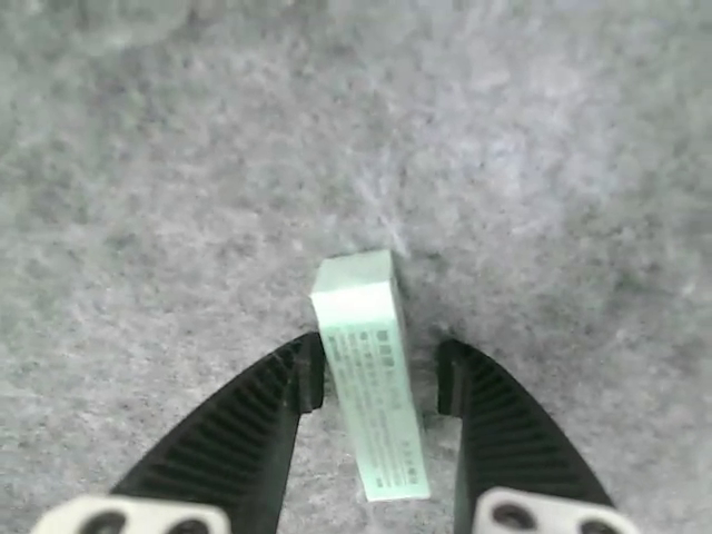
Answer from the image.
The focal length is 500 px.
### please estimate depth for the eraser at 362,323
[1] 0.06 meters
[2] 0.12 meters
2

### How far apart are the eraser at 362,323 and the spot at 611,316 in real space, point to point?
[1] 0.13 meters
[2] 0.25 meters
[3] 0.07 meters
[4] 0.49 meters
3

### Can you tell me which is farther away, the spot at 602,144 or the spot at 665,448?
[1] the spot at 665,448
[2] the spot at 602,144
1

### Measure how much further back the spot at 611,316 is relative to the spot at 53,50.
[1] 0.04 meters
[2] 0.02 meters
2

### Depth of the spot at 431,226 from the viewer?
[1] 0.24 meters
[2] 0.12 meters
[3] 0.89 meters
[4] 0.46 meters
2

### Give the depth of the spot at 447,178 relative to the camera.
[1] 0.12 meters
[2] 0.06 meters
1

### Give an estimate of the distance between the spot at 602,144 and the spot at 447,178.
[1] 0.03 meters
[2] 0.02 meters
1

### distance camera the spot at 539,165
[1] 0.11 meters
[2] 0.29 meters
[3] 0.18 meters
1

